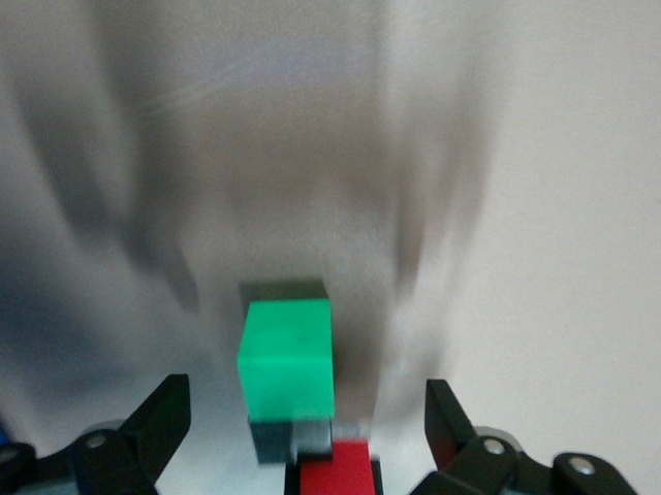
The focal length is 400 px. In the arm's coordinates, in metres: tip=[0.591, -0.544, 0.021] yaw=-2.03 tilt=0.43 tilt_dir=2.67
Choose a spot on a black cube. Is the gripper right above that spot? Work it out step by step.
Black cube: at (272, 438)
Going straight down, the gripper lands at: (308, 403)
Offset right in the image: about -0.016 m
Offset up in the image: about -0.015 m
Image right, in the arm's axes = (cos(yaw), sin(yaw)) = (cos(-2.03), sin(-2.03)) = (-0.443, -0.896)
Image up, in the arm's axes = (-sin(yaw), cos(yaw)) = (0.896, -0.443)
Move = offset right * image right + offset up * image up = -0.016 * (-0.443, -0.896) + (-0.015) * (0.896, -0.443) = (-0.006, 0.021) m
New position = tip + move = (0.591, -0.544) + (-0.006, 0.021) = (0.585, -0.523) m
Distance to move = sqrt((-0.006)^2 + 0.021^2) = 0.022 m
Lined up (within 0.02 m)? 0.022 >= 0.02, so no
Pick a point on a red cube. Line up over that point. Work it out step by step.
Red cube: at (336, 469)
Going straight down, the gripper lands at: (308, 403)
Offset right in the image: about 0.011 m
Offset up in the image: about -0.035 m
Image right, in the arm's axes = (cos(yaw), sin(yaw)) = (cos(-2.03), sin(-2.03)) = (-0.443, -0.896)
Image up, in the arm's axes = (-sin(yaw), cos(yaw)) = (0.896, -0.443)
Move = offset right * image right + offset up * image up = 0.011 * (-0.443, -0.896) + (-0.035) * (0.896, -0.443) = (-0.036, 0.006) m
New position = tip + move = (0.591, -0.544) + (-0.036, 0.006) = (0.555, -0.538) m
Distance to move = sqrt((-0.036)^2 + 0.006^2) = 0.036 m
Lined up before the move (within 0.02 m)? 0.036 >= 0.02, so no
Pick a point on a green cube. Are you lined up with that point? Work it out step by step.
Green cube: at (287, 356)
Going straight down, the gripper lands at: (308, 403)
Offset right in the image: about -0.006 m
Offset up in the image: about 0.030 m
Image right, in the arm's axes = (cos(yaw), sin(yaw)) = (cos(-2.03), sin(-2.03)) = (-0.443, -0.896)
Image up, in the arm's axes = (-sin(yaw), cos(yaw)) = (0.896, -0.443)
Move = offset right * image right + offset up * image up = -0.006 * (-0.443, -0.896) + 0.030 * (0.896, -0.443) = (0.030, -0.008) m
New position = tip + move = (0.591, -0.544) + (0.030, -0.008) = (0.621, -0.552) m
Distance to move = sqrt(0.030^2 + (-0.008)^2) = 0.031 m
Lined up (within 0.02 m)? 0.031 >= 0.02, so no
